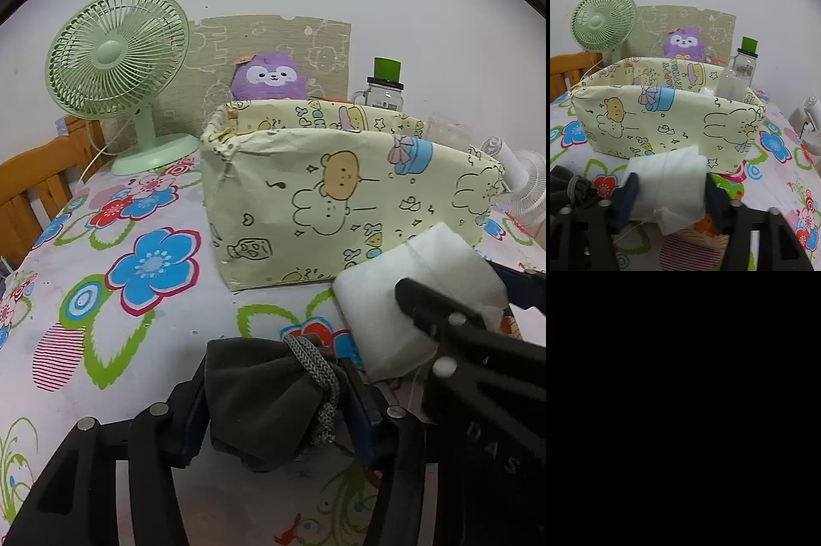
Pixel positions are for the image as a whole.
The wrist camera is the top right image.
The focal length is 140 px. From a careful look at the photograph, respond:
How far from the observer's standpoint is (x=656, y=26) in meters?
0.418

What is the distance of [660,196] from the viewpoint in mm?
99

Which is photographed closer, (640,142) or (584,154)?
(640,142)

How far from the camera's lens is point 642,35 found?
0.441 meters

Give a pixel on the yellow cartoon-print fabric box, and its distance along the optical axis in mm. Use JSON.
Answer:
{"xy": [666, 124], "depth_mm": 119}

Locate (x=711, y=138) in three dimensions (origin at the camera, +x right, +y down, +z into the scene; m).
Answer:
(0.024, 0.002, 0.126)

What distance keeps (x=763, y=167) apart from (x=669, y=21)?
1.846 ft

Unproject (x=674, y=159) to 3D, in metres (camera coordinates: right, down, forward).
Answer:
(-0.010, 0.021, 0.121)

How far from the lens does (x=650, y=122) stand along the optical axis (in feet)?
0.390

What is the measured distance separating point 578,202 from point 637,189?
64 mm

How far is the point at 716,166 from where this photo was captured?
152mm

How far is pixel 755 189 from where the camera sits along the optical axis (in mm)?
155

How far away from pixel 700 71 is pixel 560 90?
2.764ft

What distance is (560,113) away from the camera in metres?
0.227

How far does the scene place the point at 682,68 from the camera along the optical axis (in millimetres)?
222

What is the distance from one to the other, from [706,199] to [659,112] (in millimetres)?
78

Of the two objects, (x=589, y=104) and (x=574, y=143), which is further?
(x=574, y=143)

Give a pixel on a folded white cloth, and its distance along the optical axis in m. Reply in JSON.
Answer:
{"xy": [671, 180], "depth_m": 0.106}

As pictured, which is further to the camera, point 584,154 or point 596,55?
point 596,55
